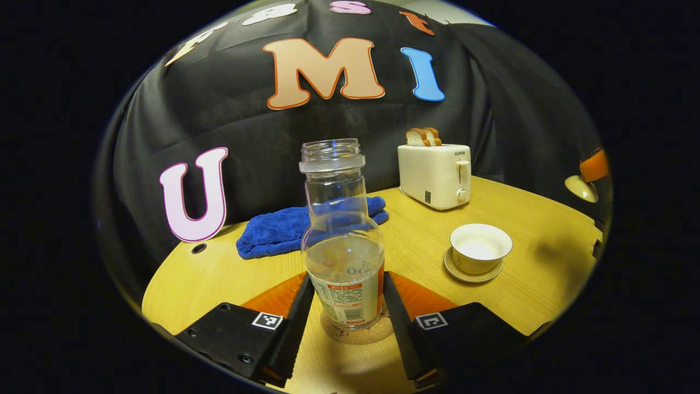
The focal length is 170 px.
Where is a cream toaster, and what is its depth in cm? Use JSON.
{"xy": [433, 166], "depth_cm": 34.3}
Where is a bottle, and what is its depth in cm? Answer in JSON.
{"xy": [341, 239], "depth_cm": 10.1}
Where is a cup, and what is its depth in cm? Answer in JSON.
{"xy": [482, 244], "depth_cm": 18.5}
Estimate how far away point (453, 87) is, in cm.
50.3
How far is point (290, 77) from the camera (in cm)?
34.5
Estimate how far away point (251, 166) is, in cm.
42.3
